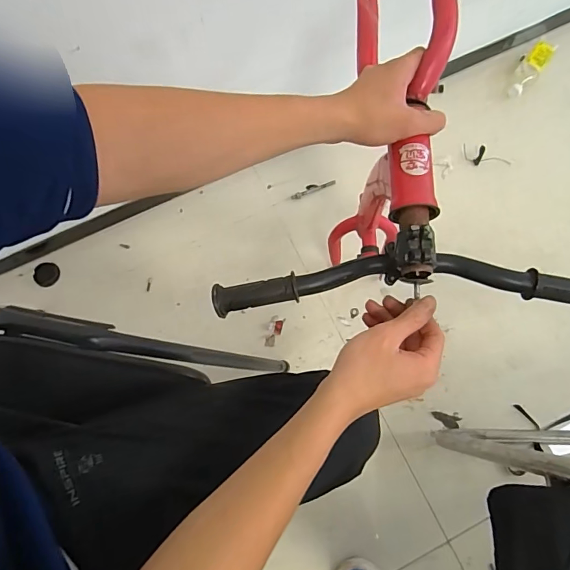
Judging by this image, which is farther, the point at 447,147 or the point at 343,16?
the point at 447,147

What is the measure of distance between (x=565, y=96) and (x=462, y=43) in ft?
0.979

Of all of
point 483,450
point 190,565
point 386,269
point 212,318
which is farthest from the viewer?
point 212,318

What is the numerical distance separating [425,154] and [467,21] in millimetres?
768

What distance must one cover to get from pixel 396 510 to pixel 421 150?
0.729 meters

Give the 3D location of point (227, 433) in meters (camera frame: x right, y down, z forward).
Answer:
(-0.054, 0.142, 0.410)

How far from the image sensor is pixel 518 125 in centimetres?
102.0

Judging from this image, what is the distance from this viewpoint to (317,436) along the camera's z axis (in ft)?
1.067

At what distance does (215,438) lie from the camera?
16.02 inches

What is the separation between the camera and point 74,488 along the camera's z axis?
1.247ft

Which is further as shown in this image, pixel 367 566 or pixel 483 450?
pixel 367 566

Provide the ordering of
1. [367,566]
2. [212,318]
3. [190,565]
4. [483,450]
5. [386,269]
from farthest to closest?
1. [212,318]
2. [367,566]
3. [483,450]
4. [386,269]
5. [190,565]

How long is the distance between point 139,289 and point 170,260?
0.305ft

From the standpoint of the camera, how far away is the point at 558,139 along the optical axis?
1011 mm

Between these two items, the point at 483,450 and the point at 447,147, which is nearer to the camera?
the point at 483,450

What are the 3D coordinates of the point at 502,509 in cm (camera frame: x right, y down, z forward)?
(23.3, 24.0, 43.6)

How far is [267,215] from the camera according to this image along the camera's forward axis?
102.2cm

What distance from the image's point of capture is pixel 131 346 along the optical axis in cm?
54.8

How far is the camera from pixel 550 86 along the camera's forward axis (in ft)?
3.419

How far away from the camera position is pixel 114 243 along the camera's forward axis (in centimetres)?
100.9

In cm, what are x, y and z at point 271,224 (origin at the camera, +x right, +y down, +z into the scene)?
(-2.8, -13.9, 101.4)

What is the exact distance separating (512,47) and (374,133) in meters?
0.980

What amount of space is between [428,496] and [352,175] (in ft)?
2.352
